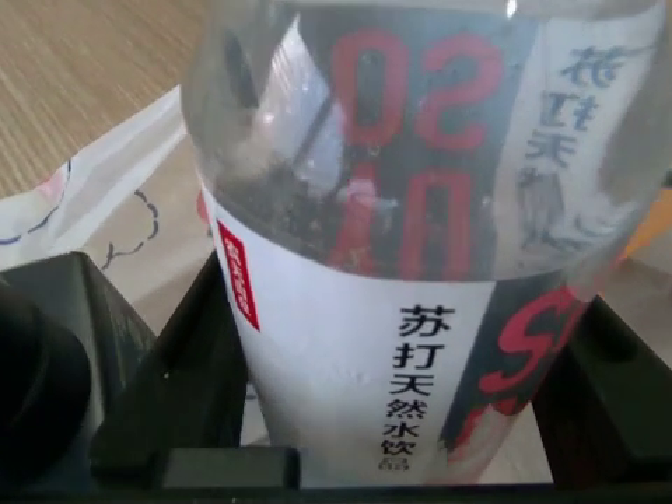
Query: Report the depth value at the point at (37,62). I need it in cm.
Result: About 24.4 cm.
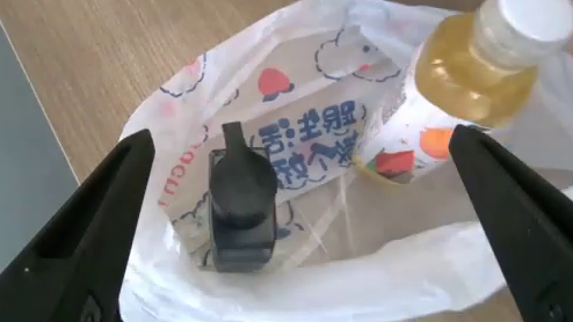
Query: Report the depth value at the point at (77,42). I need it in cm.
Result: About 31.1 cm.
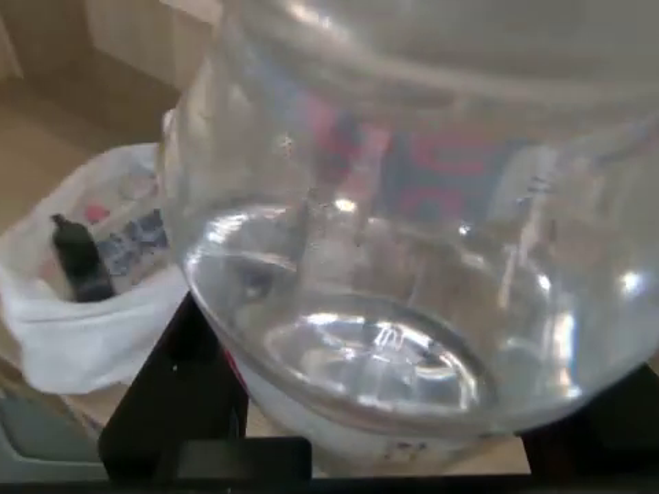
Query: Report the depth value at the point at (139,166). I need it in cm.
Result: About 53.0 cm.
